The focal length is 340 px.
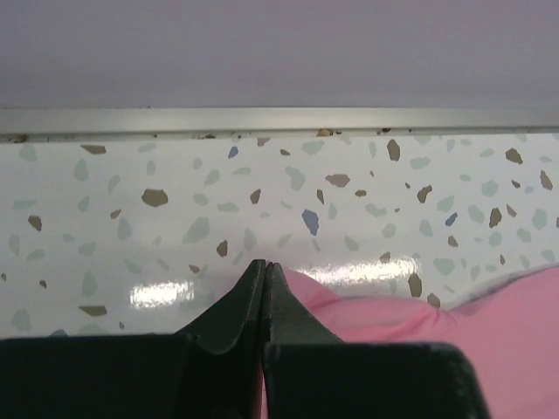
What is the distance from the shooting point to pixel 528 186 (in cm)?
32.7

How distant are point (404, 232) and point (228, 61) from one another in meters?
0.197

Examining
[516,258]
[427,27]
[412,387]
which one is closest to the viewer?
[412,387]

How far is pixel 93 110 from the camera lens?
0.270m

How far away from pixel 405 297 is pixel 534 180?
0.602 ft

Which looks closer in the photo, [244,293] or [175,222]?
[244,293]

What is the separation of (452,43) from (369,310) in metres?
0.207

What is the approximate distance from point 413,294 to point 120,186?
0.249 metres

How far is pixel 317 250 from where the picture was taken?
27.5cm

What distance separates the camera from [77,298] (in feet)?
0.772

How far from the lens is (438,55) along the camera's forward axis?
0.255 m

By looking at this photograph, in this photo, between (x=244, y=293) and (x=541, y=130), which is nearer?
(x=244, y=293)

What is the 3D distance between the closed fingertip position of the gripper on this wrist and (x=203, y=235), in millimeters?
124

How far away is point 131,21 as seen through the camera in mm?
199

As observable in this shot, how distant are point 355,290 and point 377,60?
0.585ft

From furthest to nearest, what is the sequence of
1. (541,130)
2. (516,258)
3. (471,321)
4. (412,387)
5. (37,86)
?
(541,130) > (516,258) > (471,321) > (37,86) > (412,387)

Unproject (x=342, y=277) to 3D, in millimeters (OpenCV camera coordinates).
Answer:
(46, 52, 274)

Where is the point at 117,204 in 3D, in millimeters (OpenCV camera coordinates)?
(-125, -6, 252)

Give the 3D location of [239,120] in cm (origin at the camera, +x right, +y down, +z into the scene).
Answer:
(-3.8, -7.7, 28.8)

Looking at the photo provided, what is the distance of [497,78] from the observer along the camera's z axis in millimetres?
292

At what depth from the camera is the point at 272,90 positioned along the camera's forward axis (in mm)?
280

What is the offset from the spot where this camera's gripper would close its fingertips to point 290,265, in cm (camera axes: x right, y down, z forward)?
(1.2, 1.8, 12.0)

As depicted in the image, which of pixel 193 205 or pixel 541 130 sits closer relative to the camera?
pixel 193 205

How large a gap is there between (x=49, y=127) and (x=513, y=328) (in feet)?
1.356

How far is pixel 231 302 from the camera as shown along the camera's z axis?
3.82 inches

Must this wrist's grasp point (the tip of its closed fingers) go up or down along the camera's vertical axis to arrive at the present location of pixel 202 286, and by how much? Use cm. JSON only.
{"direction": "down", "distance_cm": 3.1}

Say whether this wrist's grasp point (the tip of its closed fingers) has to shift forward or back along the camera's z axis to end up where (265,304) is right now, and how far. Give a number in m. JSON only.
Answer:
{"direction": "back", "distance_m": 0.052}
